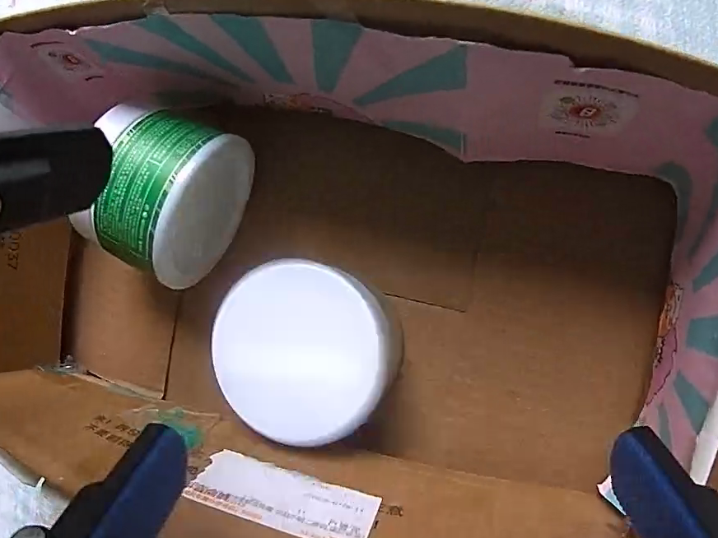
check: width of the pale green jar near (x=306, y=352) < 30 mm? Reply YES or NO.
NO
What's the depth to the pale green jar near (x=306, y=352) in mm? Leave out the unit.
183
